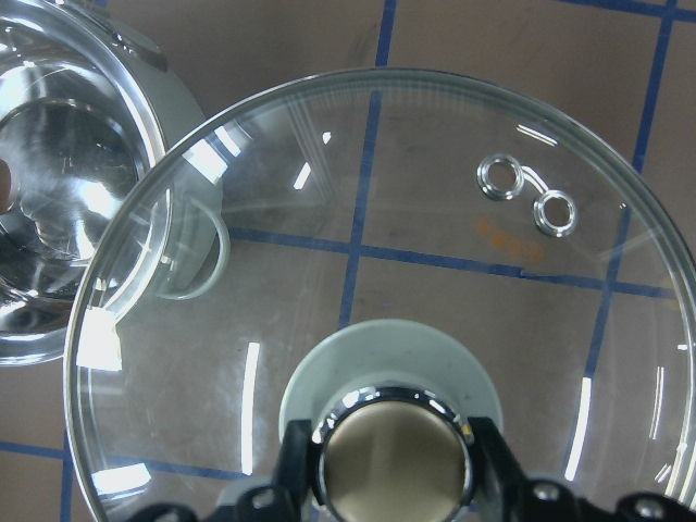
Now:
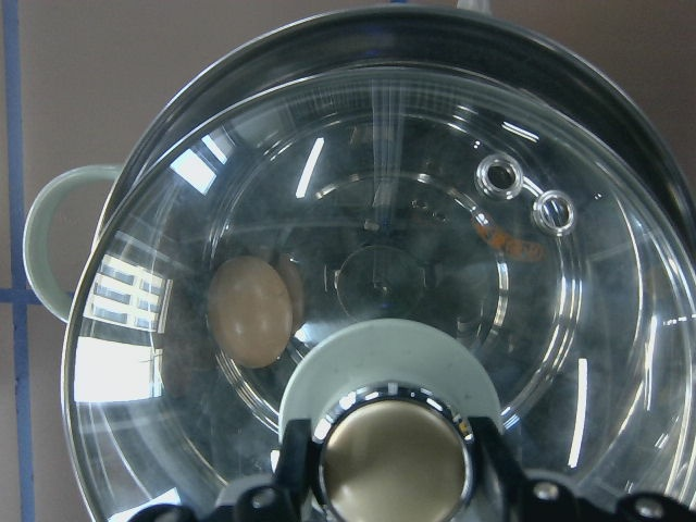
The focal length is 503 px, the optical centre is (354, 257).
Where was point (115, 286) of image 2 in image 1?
out of view
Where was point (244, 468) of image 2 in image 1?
out of view
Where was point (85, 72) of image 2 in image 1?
out of view
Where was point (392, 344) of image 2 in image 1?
moved
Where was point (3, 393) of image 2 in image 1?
out of view
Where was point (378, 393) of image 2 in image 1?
moved
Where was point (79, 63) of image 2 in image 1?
out of view
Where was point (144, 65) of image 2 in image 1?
out of view
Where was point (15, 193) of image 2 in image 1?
out of view
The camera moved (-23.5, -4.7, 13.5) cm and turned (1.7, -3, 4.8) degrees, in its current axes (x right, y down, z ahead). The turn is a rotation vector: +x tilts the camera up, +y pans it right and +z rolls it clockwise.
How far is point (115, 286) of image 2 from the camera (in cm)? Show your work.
Same point in image 1: out of view, so can't triangulate
Estimated depth ≈ 20.0 cm
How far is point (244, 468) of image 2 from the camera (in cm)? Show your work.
Same point in image 1: out of view, so can't triangulate
Estimated depth ≈ 24.5 cm
